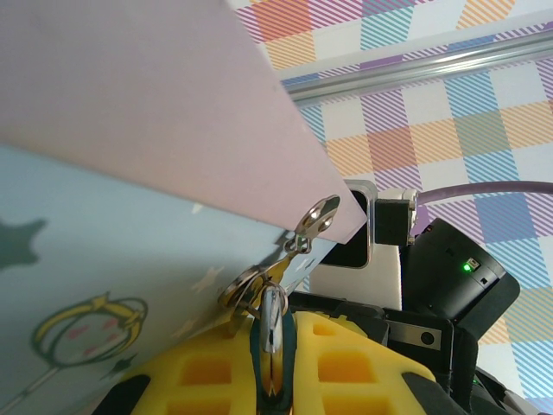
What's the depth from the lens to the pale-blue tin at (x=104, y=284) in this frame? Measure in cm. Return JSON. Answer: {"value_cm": 4.6}
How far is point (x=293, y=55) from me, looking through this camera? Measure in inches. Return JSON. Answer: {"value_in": 26.2}
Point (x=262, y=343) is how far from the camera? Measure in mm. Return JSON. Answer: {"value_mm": 70}
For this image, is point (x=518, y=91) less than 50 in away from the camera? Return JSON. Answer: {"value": true}
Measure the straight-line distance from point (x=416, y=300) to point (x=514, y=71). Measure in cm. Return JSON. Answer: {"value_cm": 70.8}
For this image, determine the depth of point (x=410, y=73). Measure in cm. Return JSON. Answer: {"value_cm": 71.7}
